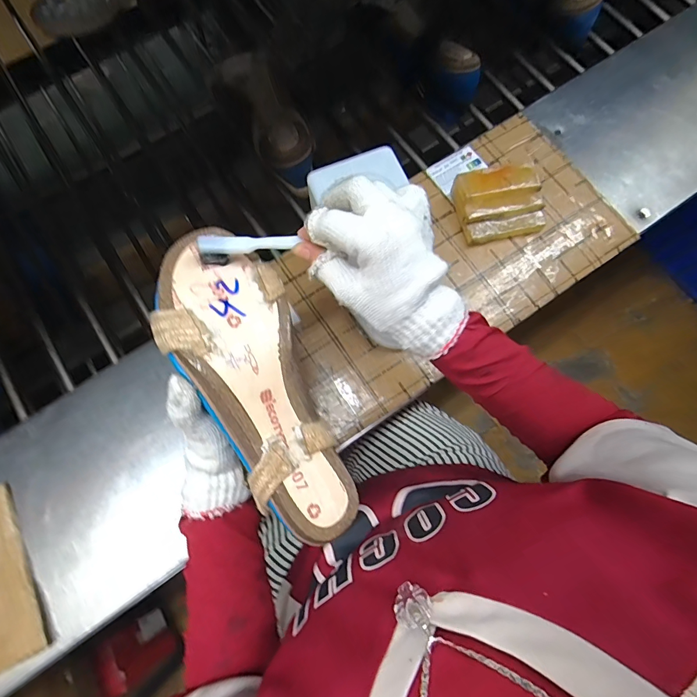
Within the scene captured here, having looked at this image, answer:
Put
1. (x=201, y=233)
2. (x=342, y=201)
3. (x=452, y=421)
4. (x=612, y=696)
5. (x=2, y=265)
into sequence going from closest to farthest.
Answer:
(x=612, y=696) → (x=342, y=201) → (x=201, y=233) → (x=452, y=421) → (x=2, y=265)

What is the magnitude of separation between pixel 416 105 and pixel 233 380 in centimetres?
56.4

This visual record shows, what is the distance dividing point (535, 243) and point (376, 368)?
10.21 inches

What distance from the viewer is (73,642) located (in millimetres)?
388

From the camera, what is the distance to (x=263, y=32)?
1.077 m

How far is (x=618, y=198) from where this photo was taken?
52.3 cm

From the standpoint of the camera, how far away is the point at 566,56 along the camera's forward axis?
2.058 ft

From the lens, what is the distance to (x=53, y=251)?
0.938 meters

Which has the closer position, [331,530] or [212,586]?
[331,530]

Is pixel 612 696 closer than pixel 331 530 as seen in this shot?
Yes

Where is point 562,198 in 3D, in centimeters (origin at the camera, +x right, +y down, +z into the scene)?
(28.1, -19.8, 50.7)

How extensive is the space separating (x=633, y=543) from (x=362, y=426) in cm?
27.4

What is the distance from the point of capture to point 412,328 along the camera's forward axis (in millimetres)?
286

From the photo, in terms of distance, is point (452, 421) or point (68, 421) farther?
point (452, 421)

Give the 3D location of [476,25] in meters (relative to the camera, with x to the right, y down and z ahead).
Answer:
(0.245, -0.617, 0.736)

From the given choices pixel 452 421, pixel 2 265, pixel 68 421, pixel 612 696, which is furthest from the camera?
pixel 2 265

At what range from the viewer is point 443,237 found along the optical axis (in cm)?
49.0

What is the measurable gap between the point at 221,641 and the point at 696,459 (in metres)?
0.378

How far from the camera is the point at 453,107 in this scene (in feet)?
1.914

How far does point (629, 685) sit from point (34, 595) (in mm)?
514

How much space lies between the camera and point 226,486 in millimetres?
321

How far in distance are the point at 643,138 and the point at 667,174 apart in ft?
0.201

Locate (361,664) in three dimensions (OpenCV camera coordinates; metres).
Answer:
(0.006, 0.159, 0.194)
